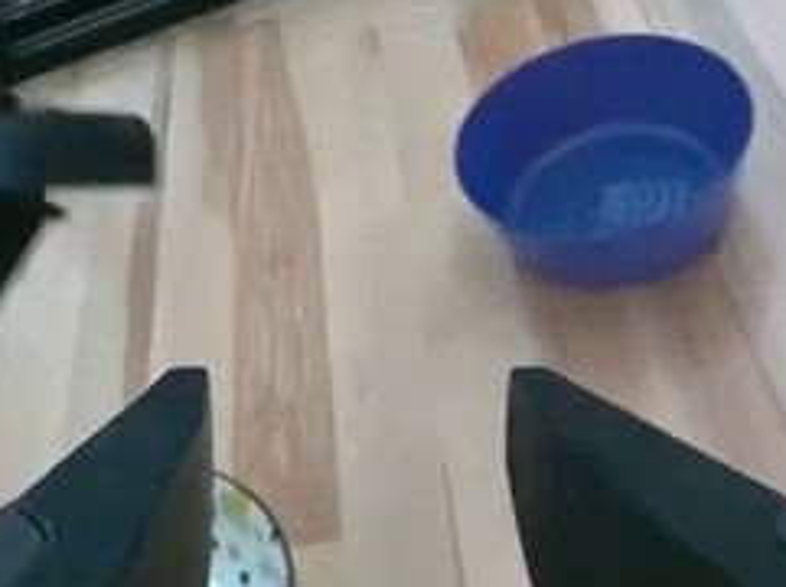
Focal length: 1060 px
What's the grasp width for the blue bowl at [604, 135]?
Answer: 11.2 centimeters
